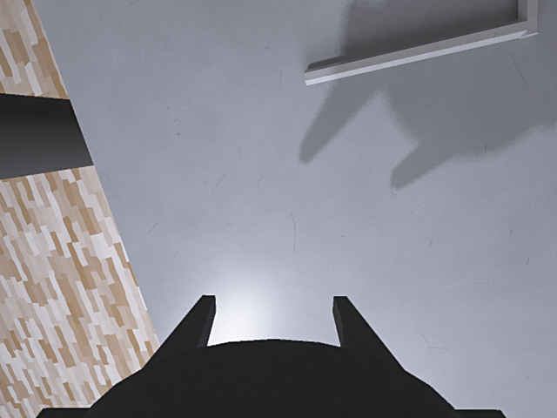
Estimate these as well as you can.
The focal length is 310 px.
[INFO] farther of the hex key near x=433, y=47 and pixel x=47, y=378: pixel x=47, y=378
[INFO] how much farther pixel x=121, y=194 is than pixel x=451, y=167 (millimetres): 42
[INFO] depth to pixel x=52, y=59 (millimetres): 1023
[INFO] closer one (pixel x=349, y=134, pixel x=123, y=211): pixel x=349, y=134
[INFO] pixel x=269, y=3 range from camera (millimetres): 134
[INFO] the hex key near x=433, y=47–pixel x=121, y=194 distance (millimetres): 168
